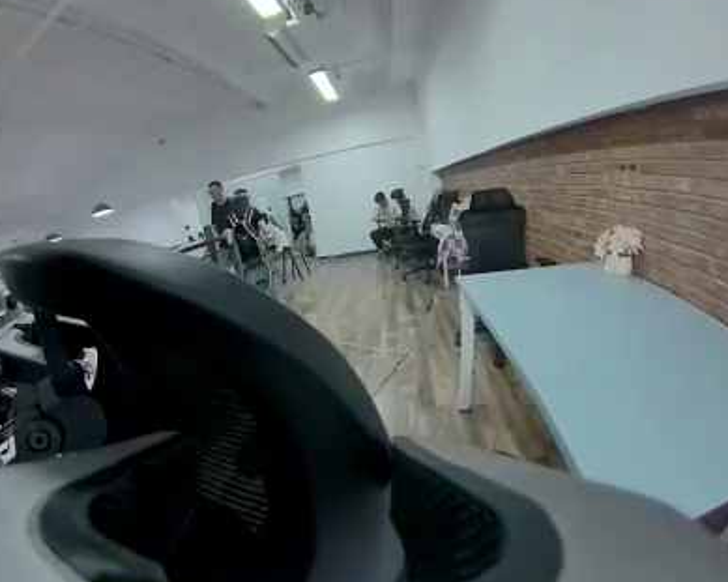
Prompt: Find the depth of the spot at <234, 165>. A rough figure will do. Use a full sentence.
Response: Along the camera's viewing axis, the spot at <234, 165> is 500cm out.

Prompt: Would you say the spot at <440, 309> sits under 400cm away from the camera?
Response: yep

Prompt: Estimate the camera's range to the spot at <377, 371>. A rough figure will do. Use a full sentence.
Response: The depth at the spot at <377, 371> is 207cm.

Prompt: How far from the camera would you say the spot at <509, 160> is? A rough figure will do. Use a full sentence.
Response: The spot at <509, 160> has a depth from the camera of 226cm.

